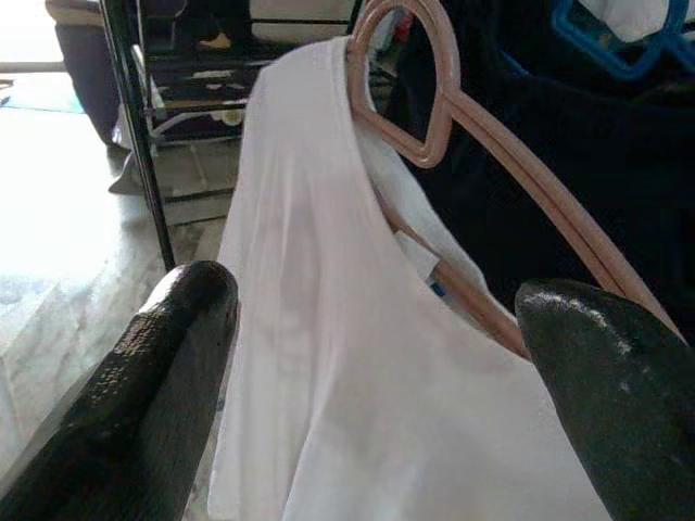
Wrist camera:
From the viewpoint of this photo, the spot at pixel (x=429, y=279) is 22 centimeters away.
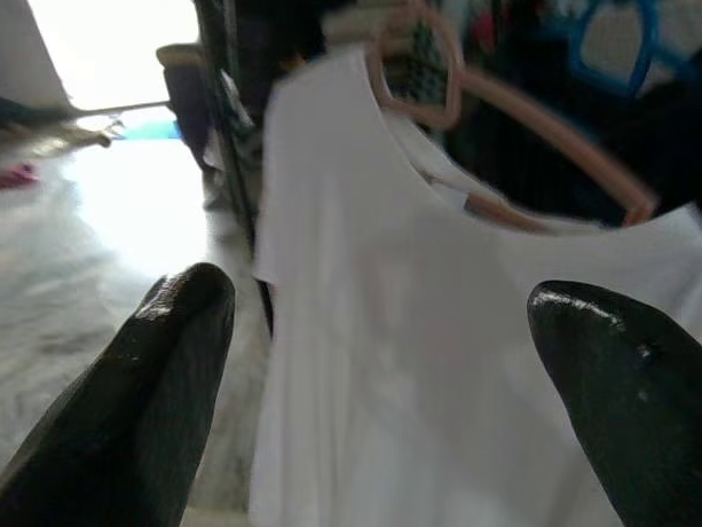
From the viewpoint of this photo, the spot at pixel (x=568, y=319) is 9 centimeters away.
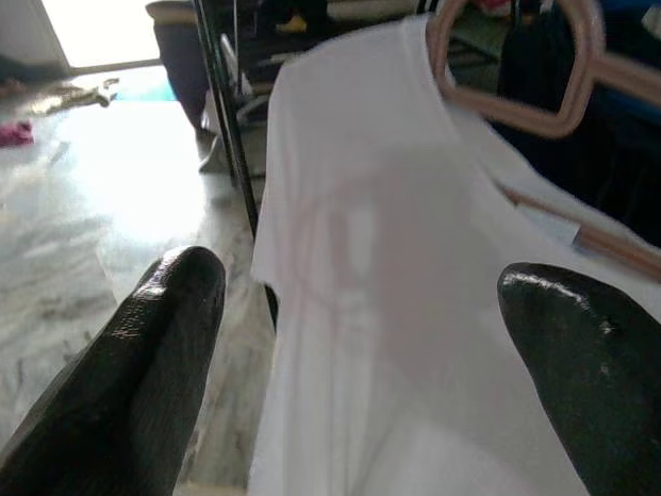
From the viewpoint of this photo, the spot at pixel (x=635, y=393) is 6 centimeters away.
